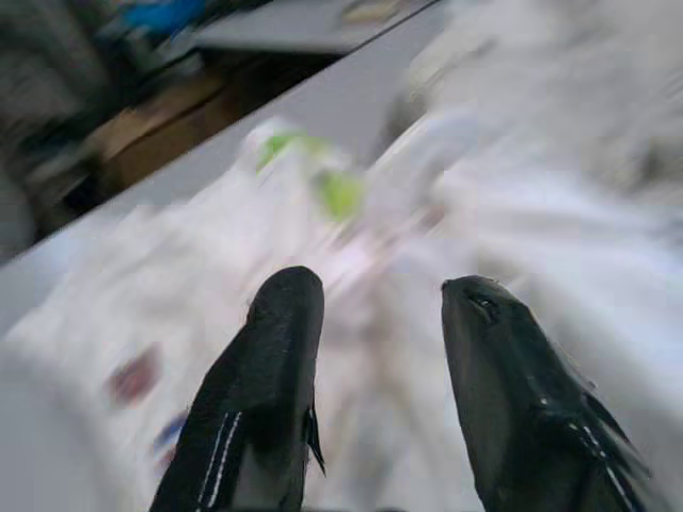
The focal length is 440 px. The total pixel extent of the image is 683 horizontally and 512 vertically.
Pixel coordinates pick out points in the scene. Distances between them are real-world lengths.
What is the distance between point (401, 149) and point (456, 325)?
0.164 meters

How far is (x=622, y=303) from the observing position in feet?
0.476

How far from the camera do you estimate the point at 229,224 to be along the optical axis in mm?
401

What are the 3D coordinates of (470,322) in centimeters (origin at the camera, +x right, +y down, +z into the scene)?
(2.4, 1.3, 8.2)

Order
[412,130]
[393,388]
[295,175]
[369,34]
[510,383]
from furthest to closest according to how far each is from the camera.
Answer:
[369,34], [295,175], [412,130], [393,388], [510,383]

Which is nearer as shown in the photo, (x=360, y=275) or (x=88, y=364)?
(x=360, y=275)

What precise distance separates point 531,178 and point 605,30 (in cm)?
18.0

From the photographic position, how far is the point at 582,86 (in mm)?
281

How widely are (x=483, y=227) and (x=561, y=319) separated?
5.6cm

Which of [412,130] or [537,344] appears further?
[412,130]

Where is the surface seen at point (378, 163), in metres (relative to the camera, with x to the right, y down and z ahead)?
(0.019, -0.053, 0.247)

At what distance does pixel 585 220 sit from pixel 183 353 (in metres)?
0.235

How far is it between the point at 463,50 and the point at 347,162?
0.147 m

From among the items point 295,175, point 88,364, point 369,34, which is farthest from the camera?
point 369,34

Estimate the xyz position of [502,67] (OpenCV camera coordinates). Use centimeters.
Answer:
(11.6, -13.9, 31.7)

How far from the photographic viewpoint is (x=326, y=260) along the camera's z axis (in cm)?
22.6

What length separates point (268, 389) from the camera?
0.200 feet

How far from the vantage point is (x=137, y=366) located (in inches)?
11.18

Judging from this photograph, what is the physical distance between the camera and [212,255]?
0.360 metres

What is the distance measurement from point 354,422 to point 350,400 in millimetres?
10

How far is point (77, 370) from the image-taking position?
0.297 m

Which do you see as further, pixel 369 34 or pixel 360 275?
pixel 369 34

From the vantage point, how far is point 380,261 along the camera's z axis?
0.201 m
